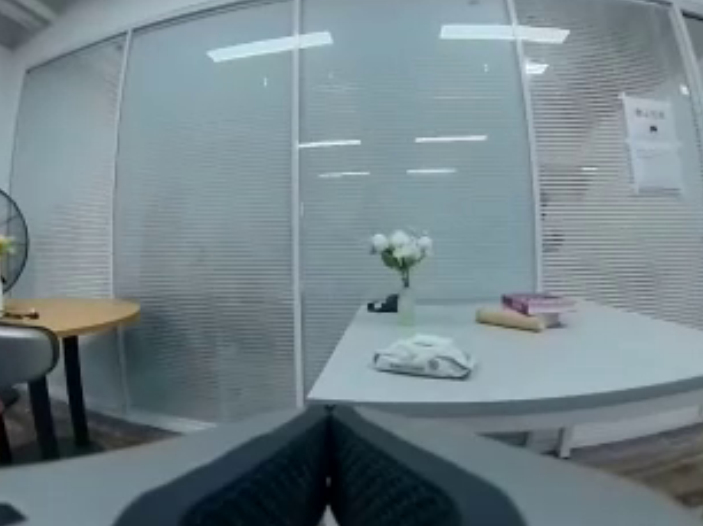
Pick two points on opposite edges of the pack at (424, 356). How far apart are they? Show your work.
Physical span ≈ 18.6 cm
Opposite edges: (375, 356), (469, 356)
Span in pixels = 469 − 375 = 94 px
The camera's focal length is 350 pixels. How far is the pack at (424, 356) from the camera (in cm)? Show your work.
Depth = focal length × physical span / span in pixels = 350 × 18.6 / 94 = 69.3 cm
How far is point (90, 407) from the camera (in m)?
1.884
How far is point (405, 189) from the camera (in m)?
1.562
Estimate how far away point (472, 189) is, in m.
1.510
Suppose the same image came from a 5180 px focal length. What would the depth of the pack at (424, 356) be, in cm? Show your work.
Depth = focal length × physical span / span in pixels = 5180 × 18.6 / 94 = 1025.0 cm
